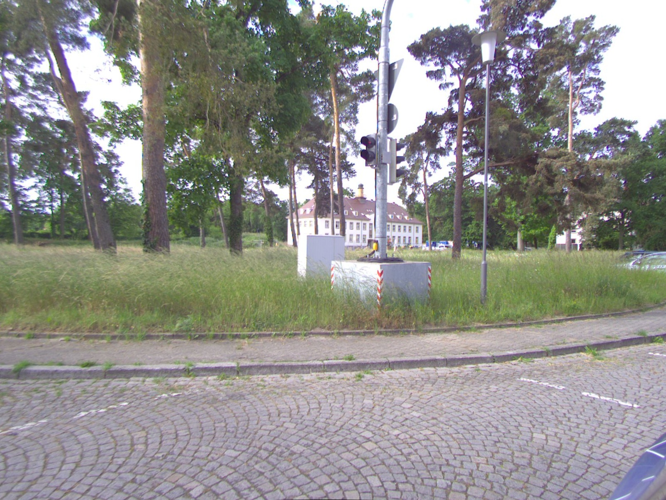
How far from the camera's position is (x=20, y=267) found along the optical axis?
23.3 feet

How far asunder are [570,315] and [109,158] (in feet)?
151

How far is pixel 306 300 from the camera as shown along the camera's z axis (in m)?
7.45

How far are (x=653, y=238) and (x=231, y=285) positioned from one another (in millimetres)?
90191

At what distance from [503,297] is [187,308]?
6251mm

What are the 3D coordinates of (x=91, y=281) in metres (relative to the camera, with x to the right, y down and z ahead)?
(-4.00, 0.49, 6.79)

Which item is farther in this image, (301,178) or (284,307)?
(301,178)

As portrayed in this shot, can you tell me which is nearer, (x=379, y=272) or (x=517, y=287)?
(x=379, y=272)

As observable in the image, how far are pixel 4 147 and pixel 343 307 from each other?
41.0 m

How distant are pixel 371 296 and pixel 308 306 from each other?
1111 mm

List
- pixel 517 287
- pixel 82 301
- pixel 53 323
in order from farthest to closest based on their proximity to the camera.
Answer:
1. pixel 517 287
2. pixel 82 301
3. pixel 53 323

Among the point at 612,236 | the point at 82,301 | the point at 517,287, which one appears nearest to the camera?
the point at 82,301

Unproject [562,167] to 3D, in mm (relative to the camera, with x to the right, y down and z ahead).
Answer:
(9570, -3312, 17295)

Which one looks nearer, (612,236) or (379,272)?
(379,272)

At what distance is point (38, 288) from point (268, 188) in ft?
180

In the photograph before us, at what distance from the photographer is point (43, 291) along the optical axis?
6.97 metres

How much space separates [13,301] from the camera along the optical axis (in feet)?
22.7

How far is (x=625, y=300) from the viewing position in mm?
9606

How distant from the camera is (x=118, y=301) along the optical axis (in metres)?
6.84

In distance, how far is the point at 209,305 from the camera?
6995 mm

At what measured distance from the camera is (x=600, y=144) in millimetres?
57443

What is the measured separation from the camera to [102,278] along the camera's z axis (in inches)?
279

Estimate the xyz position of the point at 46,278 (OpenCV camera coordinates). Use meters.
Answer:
(-4.90, 0.46, 7.02)
